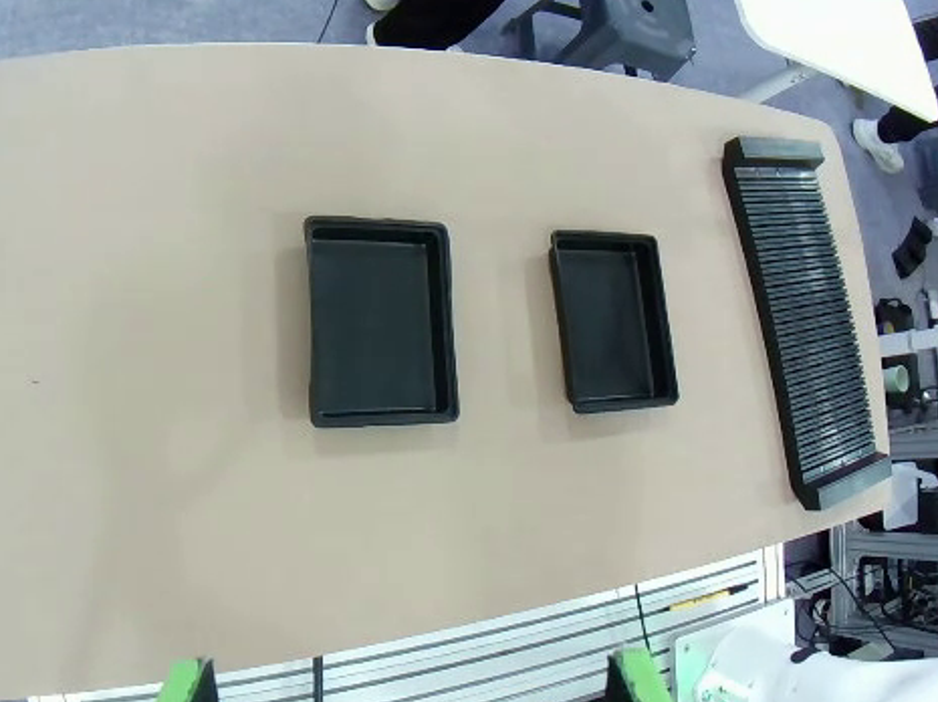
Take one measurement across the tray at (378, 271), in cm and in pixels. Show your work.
Physical size ≈ 13.0 cm
Edge pixels: (311, 323), (450, 319)
Apparent size = sqrt((450 - 311)^2 + (323 - 319)^2) = 139 px
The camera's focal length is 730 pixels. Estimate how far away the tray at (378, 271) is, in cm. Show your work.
Distance = focal length * physical size / apparent size = 730 * 13.0 / 139 = 68.3 cm
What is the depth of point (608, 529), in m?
0.75
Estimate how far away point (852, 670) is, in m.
0.76
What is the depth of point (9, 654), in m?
0.55
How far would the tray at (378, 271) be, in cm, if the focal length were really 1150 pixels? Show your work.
Distance = focal length * physical size / apparent size = 1150 * 13.0 / 139 = 107.6 cm
